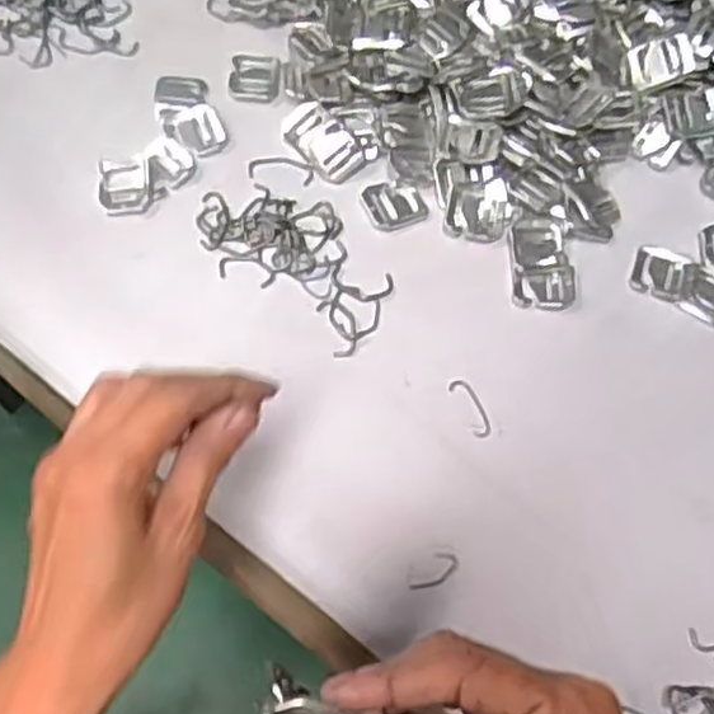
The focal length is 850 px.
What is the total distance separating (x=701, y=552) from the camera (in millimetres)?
428

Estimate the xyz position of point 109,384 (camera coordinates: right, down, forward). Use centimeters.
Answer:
(-9.6, 1.1, 32.7)

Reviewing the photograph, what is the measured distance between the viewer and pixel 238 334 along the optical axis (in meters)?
0.46

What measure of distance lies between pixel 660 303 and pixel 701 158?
0.10 meters

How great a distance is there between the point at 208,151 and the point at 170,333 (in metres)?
0.12

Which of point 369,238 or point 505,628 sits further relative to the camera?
point 369,238

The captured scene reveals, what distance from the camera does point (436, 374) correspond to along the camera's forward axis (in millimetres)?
459

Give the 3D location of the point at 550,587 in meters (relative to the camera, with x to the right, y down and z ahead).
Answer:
(0.095, 0.114, 0.415)

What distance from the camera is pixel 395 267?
484 millimetres

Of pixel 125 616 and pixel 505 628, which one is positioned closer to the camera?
pixel 125 616

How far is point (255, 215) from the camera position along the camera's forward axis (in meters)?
0.49

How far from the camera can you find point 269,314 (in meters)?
0.47

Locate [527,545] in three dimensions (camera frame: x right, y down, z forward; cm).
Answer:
(8.6, 9.5, 42.3)

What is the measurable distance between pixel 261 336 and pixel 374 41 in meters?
0.20

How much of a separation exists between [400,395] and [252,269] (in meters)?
0.11

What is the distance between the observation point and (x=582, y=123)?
20.08 inches

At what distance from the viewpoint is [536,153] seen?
19.90 inches

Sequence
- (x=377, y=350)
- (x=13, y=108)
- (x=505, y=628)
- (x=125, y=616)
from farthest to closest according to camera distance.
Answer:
(x=13, y=108)
(x=377, y=350)
(x=505, y=628)
(x=125, y=616)

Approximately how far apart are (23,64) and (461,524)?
1.267ft

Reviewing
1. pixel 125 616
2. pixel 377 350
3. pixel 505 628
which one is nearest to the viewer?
pixel 125 616

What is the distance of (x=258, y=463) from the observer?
43.1 centimetres

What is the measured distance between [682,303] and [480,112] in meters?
0.16

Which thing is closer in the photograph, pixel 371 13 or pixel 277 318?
pixel 277 318
